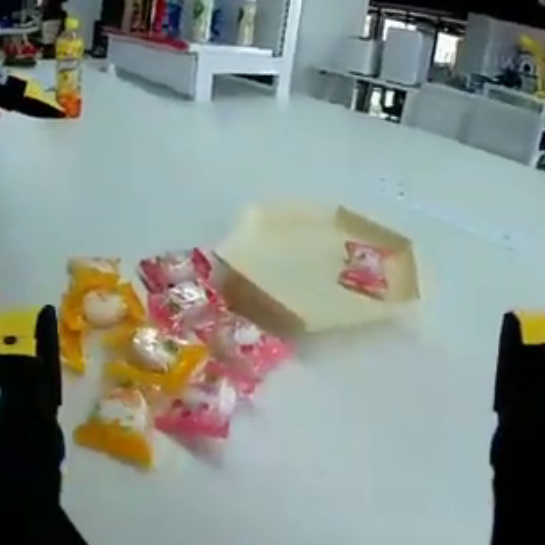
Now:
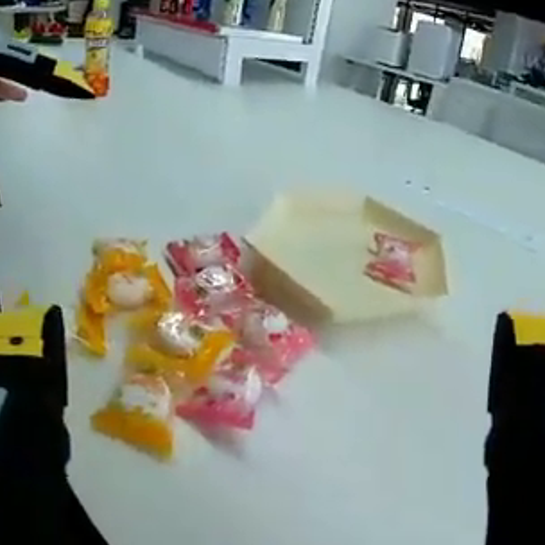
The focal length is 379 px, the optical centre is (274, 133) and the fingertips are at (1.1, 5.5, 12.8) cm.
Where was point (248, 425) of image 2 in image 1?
[224, 435]
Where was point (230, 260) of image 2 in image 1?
[201, 275]
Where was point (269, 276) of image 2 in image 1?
[241, 289]
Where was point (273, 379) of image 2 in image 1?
[247, 389]
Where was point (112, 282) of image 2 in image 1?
[87, 301]
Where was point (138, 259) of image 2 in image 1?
[113, 277]
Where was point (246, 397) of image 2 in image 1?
[220, 407]
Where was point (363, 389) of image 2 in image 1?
[339, 397]
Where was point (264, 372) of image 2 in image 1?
[238, 383]
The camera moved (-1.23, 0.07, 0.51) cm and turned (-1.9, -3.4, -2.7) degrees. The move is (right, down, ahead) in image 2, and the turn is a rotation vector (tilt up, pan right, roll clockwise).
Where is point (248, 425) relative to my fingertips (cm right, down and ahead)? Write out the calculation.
In image 1: (224, 435)
Lens distortion: too large to triangulate
Estimated depth: about 16.7 cm
Right of the camera: about -1.5 cm
Down from the camera: about 16.6 cm
From the fingertips = (right, down, depth) - fingertips = (-1.5, 16.6, 16.7) - (1.1, 5.5, 12.8) = (-2.6, 11.1, 3.9) cm
Between the fingers? no
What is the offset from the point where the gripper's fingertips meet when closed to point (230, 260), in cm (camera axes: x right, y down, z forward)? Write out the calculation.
In image 1: (201, 275)
Lens distortion: too large to triangulate
Estimated depth: about 32.3 cm
Right of the camera: about -4.0 cm
Down from the camera: about 11.4 cm
From the fingertips = (right, down, depth) - fingertips = (-4.0, 11.4, 32.3) - (1.1, 5.5, 12.8) = (-5.1, 5.9, 19.5) cm
Between the fingers? no
